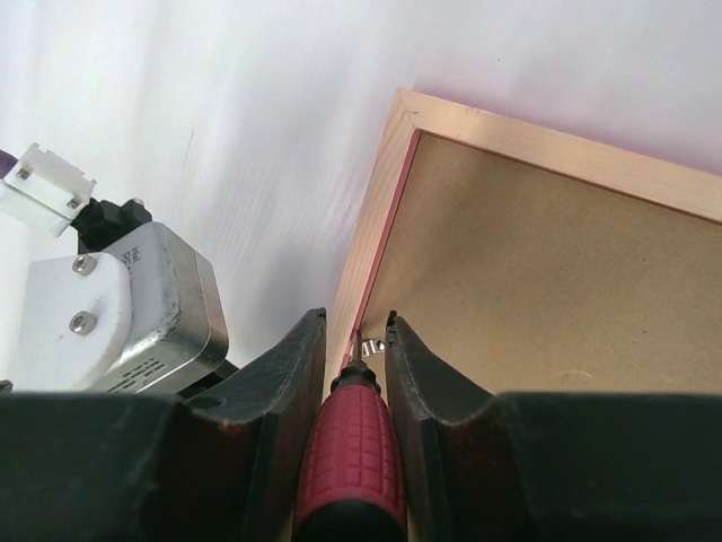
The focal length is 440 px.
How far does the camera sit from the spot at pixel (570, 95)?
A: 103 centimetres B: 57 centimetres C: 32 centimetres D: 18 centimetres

D: 18 centimetres

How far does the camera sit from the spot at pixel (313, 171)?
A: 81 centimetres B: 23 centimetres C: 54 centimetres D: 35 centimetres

B: 23 centimetres

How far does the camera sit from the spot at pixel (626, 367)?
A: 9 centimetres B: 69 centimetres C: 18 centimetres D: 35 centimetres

C: 18 centimetres

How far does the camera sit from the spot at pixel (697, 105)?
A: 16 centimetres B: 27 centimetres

A: 16 centimetres

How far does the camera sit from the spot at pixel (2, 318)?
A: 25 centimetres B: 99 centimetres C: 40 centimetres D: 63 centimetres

C: 40 centimetres

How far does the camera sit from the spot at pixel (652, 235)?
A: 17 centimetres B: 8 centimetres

A: 17 centimetres

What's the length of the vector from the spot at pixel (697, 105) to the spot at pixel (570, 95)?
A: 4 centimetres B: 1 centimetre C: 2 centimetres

A: 4 centimetres

